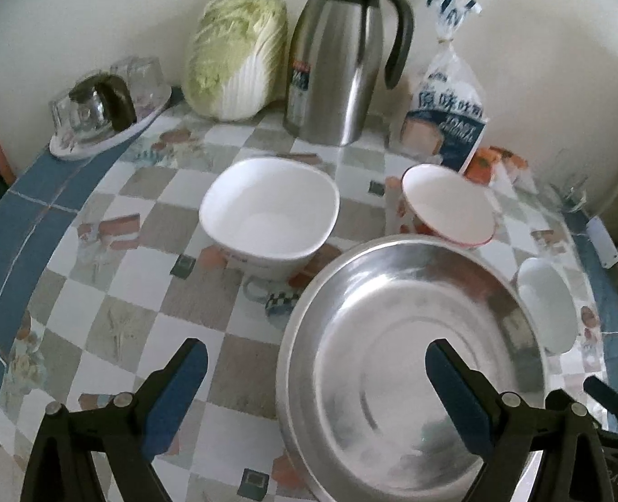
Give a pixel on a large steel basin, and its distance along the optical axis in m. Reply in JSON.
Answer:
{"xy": [411, 361], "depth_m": 0.195}

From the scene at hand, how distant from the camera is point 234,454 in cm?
16.3

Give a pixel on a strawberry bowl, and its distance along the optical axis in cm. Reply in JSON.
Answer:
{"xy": [448, 207], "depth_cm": 30.5}

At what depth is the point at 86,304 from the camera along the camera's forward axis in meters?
0.21

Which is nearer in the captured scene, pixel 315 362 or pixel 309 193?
pixel 315 362

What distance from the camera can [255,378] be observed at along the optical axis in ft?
0.66

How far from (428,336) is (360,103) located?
0.32 metres

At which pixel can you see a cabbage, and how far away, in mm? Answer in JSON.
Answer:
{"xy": [237, 57], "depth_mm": 291}

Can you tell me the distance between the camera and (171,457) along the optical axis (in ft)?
0.50

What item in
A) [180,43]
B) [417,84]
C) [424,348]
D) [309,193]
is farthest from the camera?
[180,43]

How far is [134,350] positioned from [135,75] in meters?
0.48

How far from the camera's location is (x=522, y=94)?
0.36 metres

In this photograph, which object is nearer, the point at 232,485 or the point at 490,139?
the point at 232,485

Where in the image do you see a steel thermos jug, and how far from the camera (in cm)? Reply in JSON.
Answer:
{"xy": [343, 57], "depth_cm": 29.2}

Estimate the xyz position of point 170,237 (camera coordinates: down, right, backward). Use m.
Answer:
(-0.016, -0.146, -0.268)

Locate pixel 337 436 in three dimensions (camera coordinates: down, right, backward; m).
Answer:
(0.122, 0.019, -0.154)

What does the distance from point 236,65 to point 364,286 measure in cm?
32.0

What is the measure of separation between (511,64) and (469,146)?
0.24m

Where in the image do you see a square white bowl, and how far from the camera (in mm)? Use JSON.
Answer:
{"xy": [271, 211], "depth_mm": 289}

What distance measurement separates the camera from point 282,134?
397 millimetres

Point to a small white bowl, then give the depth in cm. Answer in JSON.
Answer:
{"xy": [545, 302], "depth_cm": 24.2}

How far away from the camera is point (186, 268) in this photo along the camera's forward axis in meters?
0.25

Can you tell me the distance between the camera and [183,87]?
1.109 feet
